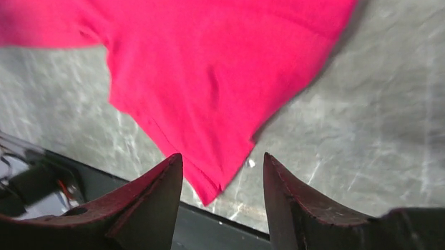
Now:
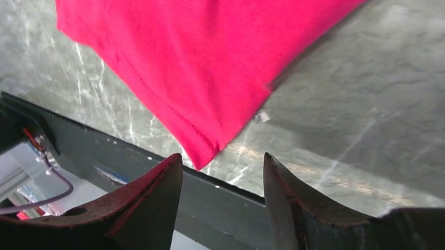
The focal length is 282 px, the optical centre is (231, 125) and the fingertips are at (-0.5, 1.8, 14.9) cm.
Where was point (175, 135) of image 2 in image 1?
[188, 179]
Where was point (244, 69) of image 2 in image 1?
[235, 130]
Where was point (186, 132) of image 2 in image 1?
[196, 176]
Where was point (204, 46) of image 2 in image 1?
[210, 115]
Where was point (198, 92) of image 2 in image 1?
[205, 146]
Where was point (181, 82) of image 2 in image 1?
[194, 140]
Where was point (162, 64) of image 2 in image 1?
[181, 127]
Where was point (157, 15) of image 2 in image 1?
[180, 96]
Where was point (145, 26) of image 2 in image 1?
[171, 102]
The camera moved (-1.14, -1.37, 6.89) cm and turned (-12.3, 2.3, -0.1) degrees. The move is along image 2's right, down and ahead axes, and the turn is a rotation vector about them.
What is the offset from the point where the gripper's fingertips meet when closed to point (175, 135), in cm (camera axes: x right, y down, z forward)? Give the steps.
Same point in image 1: (188, 179)
Lens distortion: small
Without the rotation = (188, 179) rotated by (12.3, -2.3, 0.1) degrees = (177, 118)
Disparity in y = 118 − 135 = -17 px
Pixels from centre = 118 − 125 = -7 px
Depth = (focal length × move down − pixels from centre × move ahead) ÷ disparity = (282 × (-1.37) − (-7) × 6.89) ÷ (-17) = (-386.34 − (-48.23)) ÷ (-17) = -338.11 ÷ (-17) = 19.9 cm
Right of the camera = (x − centre x) × depth ÷ focal length = (175 − 231) × 19.9 ÷ 282 = -4.0 cm
Down from the camera = (y − centre y) × depth ÷ focal length = (135 − 125) × 19.9 ÷ 282 = 0.7 cm
Offset = (right, down, depth) − fingertips = (-4.0, 0.7, 19.9) − (-0.5, 1.8, 14.9) = (-3.5, -1.1, 5.0) cm
Between the fingers? no
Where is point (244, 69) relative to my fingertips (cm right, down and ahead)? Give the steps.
Same point in image 1: (235, 130)
Lens distortion: small
Without the rotation = (235, 130) rotated by (12.3, -2.3, 0.1) degrees = (224, 69)
Disparity in x = 224 − 244 = -20 px
Pixels from centre = 224 − 231 = -7 px
Depth = (focal length × move right − pixels from centre × move ahead) ÷ disparity = (282 × (-1.14) − (-7) × 6.89) ÷ (-20) = (-321.48 − (-48.23)) ÷ (-20) = -273.25 ÷ (-20) = 13.7 cm
Right of the camera = (x − centre x) × depth ÷ focal length = (244 − 231) × 13.7 ÷ 282 = 0.6 cm
Down from the camera = (y − centre y) × depth ÷ focal length = (69 − 125) × 13.7 ÷ 282 = -2.7 cm
Offset = (right, down, depth) − fingertips = (0.6, -2.7, 13.7) − (-0.5, 1.8, 14.9) = (1.1, -4.5, -1.2) cm
Between the fingers? no
